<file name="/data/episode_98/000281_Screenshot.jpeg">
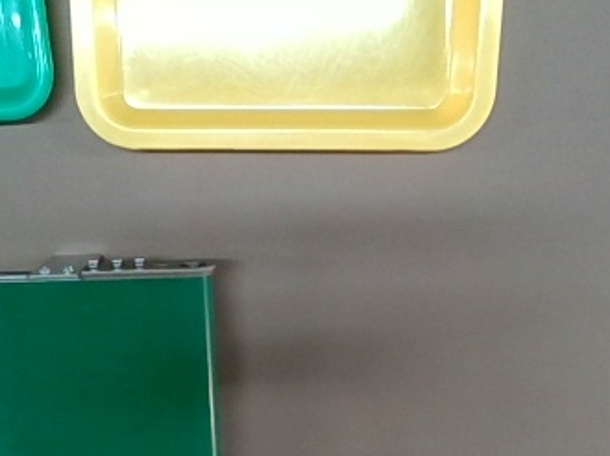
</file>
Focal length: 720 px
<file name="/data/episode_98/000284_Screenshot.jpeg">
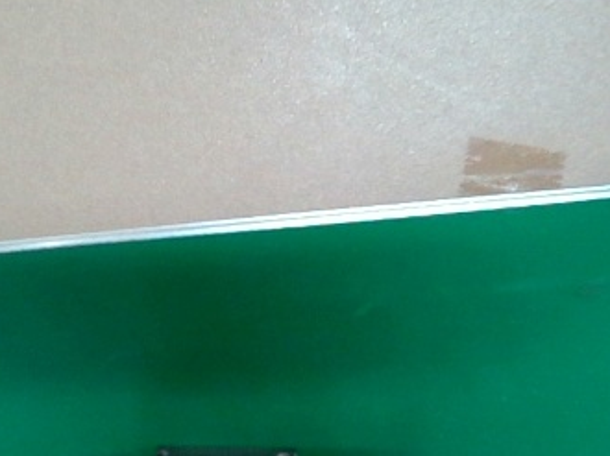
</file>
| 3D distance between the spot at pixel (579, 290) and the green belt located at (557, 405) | 25 mm |
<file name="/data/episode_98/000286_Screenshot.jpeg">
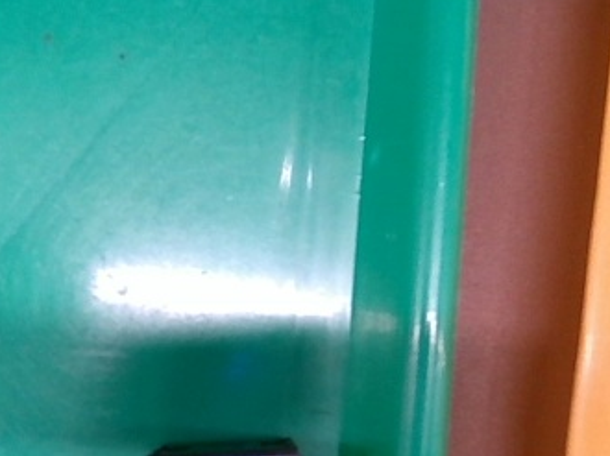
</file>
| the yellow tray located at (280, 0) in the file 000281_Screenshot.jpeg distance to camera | 476 mm |
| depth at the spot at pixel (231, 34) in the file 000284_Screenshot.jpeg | 216 mm |
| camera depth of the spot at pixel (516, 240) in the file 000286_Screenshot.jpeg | 186 mm |
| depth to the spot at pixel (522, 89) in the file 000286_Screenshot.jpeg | 193 mm |
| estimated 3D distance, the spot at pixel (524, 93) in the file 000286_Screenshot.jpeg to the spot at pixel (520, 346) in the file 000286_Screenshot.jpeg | 66 mm |
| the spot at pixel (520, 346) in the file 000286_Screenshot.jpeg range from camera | 182 mm |
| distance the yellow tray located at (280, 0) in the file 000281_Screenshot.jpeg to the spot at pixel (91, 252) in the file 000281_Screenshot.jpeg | 212 mm |
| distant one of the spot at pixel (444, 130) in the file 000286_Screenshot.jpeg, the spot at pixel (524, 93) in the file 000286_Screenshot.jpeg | the spot at pixel (524, 93) in the file 000286_Screenshot.jpeg |
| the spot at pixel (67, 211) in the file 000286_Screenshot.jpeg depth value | 180 mm |
